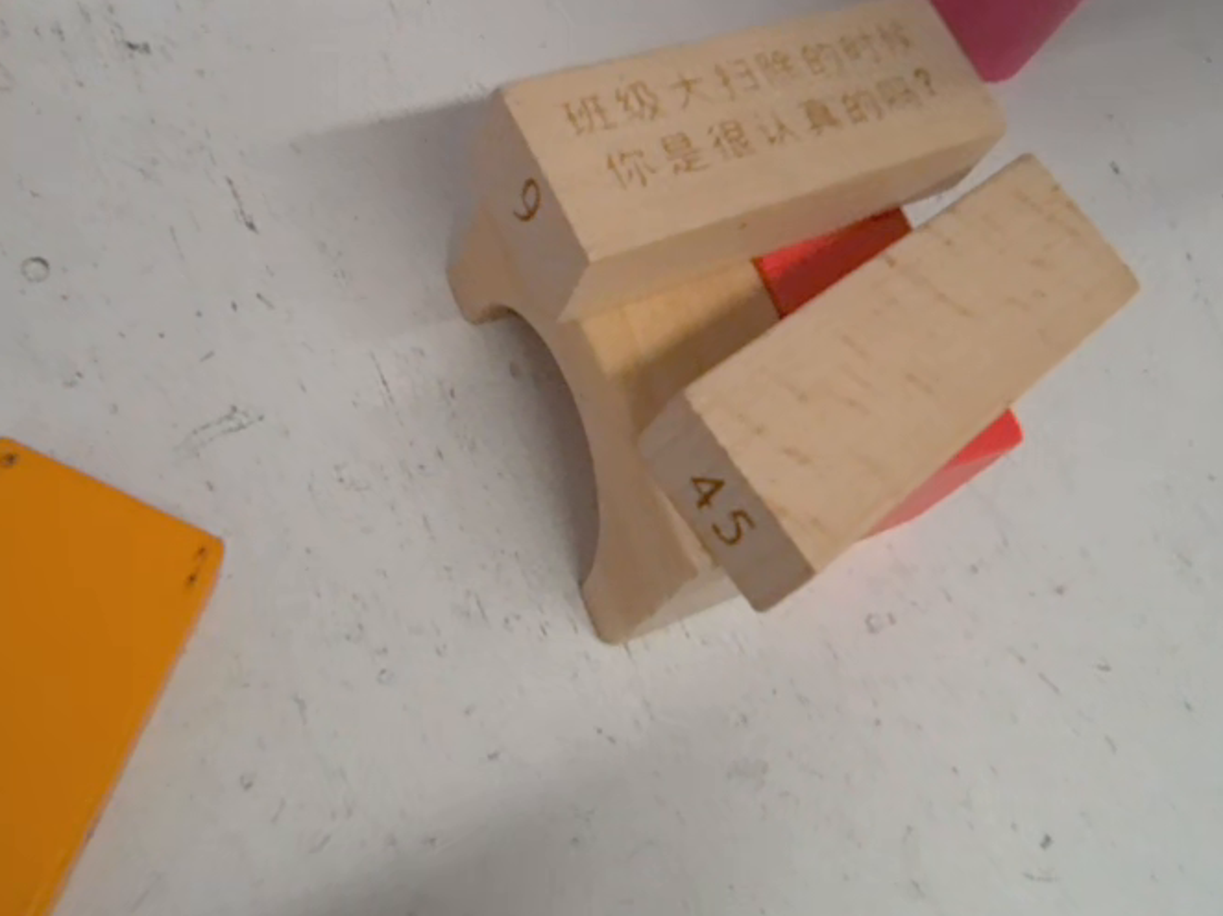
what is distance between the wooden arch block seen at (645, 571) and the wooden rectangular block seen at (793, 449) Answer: 2.7 cm
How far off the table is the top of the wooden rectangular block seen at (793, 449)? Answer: 4.2 cm
